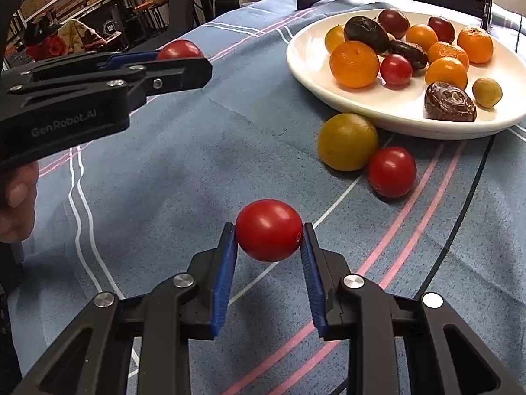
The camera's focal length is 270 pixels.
width of the yellow-green fruit at 347,142 in scene (metres): 0.04
the yellow-green fruit at 347,142 z-depth (metres): 0.15
